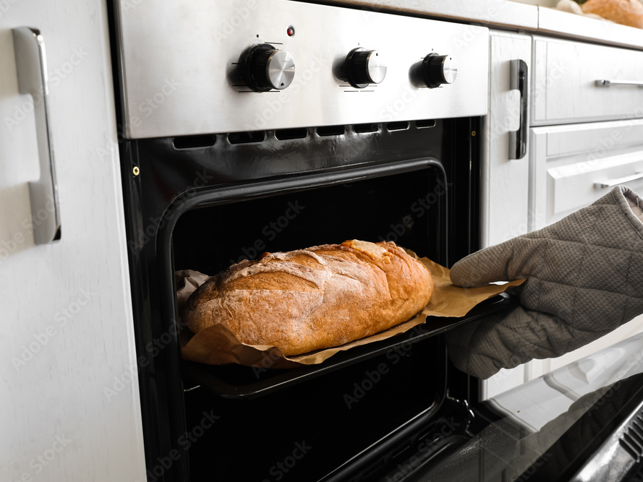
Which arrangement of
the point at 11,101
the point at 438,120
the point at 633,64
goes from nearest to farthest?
the point at 11,101
the point at 438,120
the point at 633,64

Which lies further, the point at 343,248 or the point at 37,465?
the point at 343,248

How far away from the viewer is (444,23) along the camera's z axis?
3.13 feet

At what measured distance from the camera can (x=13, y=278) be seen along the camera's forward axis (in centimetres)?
56

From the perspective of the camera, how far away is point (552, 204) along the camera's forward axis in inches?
50.5

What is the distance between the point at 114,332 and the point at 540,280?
67 cm

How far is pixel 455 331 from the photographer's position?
107 centimetres

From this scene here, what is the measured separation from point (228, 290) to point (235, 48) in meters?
0.31

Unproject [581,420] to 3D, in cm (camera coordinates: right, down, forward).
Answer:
(31, 21, 68)

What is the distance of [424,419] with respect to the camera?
1.09m

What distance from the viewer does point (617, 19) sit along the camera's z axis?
71.8 inches

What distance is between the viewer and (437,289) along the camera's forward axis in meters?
1.01

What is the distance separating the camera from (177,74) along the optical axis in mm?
653

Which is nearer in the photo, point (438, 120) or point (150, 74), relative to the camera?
point (150, 74)

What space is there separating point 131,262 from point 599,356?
2.24ft

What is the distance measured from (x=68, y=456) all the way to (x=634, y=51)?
5.24ft

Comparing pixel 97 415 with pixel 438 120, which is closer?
pixel 97 415

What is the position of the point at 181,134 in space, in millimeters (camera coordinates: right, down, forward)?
(-160, -122, 665)

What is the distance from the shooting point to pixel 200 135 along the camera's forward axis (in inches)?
28.1

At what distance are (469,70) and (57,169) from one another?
706 mm

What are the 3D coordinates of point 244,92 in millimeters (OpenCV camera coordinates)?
(-93, -181, 712)

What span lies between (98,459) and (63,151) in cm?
34

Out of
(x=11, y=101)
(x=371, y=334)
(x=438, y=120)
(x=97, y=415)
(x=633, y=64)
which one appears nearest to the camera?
(x=11, y=101)
